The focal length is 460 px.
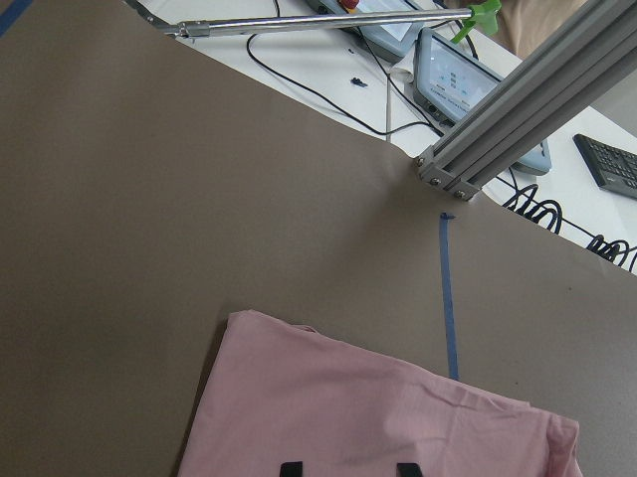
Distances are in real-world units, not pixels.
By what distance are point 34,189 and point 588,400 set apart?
0.49 meters

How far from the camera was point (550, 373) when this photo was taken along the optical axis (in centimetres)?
43.2

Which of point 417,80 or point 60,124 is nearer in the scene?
point 60,124

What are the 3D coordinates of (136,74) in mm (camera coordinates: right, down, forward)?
(-144, -132, 365)

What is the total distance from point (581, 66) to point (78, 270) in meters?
0.38

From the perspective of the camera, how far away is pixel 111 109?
337 millimetres

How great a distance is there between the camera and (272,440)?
276 millimetres

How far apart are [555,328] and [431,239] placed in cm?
16.4

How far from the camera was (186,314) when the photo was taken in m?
0.29

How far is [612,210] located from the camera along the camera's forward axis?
37.50 inches

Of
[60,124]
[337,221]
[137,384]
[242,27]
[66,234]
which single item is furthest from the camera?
[242,27]

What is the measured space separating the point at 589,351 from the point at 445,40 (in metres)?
0.64

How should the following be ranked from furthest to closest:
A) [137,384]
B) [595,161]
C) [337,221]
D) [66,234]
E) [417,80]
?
[595,161]
[417,80]
[337,221]
[66,234]
[137,384]

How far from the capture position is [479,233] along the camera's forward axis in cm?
48.7

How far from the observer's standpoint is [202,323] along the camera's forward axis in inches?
11.47

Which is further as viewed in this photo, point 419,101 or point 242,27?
point 419,101

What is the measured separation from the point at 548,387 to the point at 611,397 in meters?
0.09

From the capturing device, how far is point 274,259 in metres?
0.34

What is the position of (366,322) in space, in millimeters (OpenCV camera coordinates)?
(37, 63, 355)

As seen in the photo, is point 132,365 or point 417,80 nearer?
point 132,365

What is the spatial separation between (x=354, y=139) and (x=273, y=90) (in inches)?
3.64

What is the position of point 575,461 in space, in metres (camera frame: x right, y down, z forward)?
(0.218, 0.188, 0.391)

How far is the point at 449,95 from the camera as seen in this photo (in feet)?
2.57
